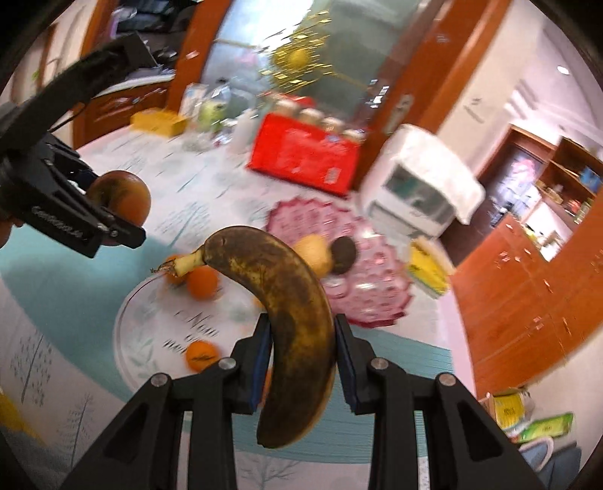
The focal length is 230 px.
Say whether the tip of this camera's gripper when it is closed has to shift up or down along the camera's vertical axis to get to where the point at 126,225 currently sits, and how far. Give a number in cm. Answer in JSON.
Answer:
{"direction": "up", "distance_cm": 6.1}

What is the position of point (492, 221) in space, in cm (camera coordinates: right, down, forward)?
(237.8, -47.0, 212.5)

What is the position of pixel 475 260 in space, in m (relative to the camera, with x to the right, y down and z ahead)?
(1.678, 0.012, 1.778)

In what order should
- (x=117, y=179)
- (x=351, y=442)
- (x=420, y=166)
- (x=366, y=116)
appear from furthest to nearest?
(x=366, y=116), (x=420, y=166), (x=351, y=442), (x=117, y=179)

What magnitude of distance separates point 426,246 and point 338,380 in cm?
39.0

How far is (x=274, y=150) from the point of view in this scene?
52.3 centimetres

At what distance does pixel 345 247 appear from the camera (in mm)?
407

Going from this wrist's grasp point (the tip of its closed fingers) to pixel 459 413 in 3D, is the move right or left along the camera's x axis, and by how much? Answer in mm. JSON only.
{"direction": "right", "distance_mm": 54}

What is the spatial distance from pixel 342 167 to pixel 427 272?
1.153ft

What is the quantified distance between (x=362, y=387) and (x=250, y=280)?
79mm

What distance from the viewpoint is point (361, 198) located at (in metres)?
0.64

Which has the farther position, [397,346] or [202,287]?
[397,346]

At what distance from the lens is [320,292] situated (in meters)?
0.11

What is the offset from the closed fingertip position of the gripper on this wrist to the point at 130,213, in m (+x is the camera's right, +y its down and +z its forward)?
(-0.133, -0.072, 0.009)

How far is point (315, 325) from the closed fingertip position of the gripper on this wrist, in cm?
2.7

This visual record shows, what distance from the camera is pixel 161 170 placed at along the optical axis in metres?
0.42

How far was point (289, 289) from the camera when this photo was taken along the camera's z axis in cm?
11.3

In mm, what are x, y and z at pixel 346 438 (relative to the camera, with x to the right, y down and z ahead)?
(57, 231, 228)

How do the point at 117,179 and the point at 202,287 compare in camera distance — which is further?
the point at 202,287

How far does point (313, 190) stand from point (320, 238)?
0.30 meters

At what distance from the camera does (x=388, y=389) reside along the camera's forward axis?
6.4 cm

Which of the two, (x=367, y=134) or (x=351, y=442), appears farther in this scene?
(x=367, y=134)

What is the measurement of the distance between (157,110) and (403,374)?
2.877ft

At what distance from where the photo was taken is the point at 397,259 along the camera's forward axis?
43.2cm

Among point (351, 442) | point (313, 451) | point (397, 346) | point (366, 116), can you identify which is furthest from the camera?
point (366, 116)

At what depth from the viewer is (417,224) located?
573 mm
